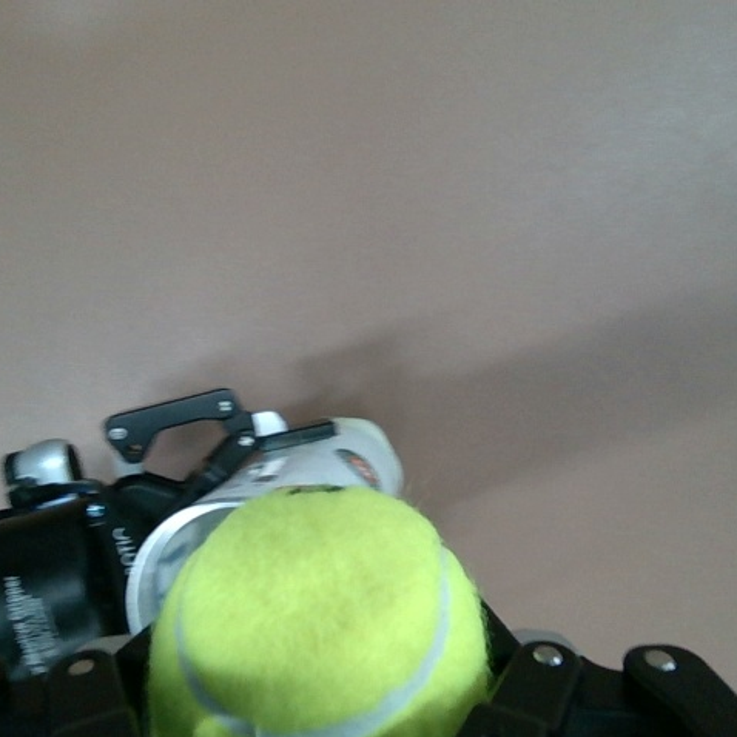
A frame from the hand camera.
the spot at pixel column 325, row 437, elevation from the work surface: 91 mm
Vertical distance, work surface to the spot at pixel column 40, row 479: 91 mm
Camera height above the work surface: 390 mm
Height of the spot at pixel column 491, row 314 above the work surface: 0 mm
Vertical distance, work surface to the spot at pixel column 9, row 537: 159 mm
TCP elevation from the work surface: 241 mm
